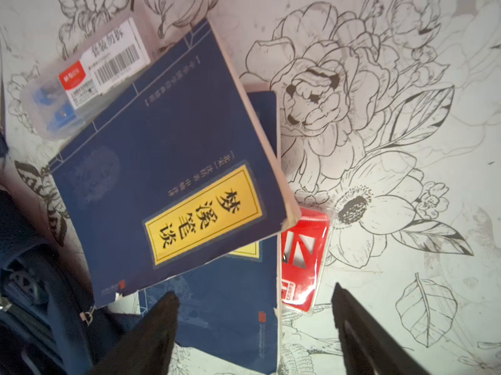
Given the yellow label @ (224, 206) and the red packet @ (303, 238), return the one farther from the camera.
The red packet, I'd say.
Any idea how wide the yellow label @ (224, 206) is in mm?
About 29 mm.
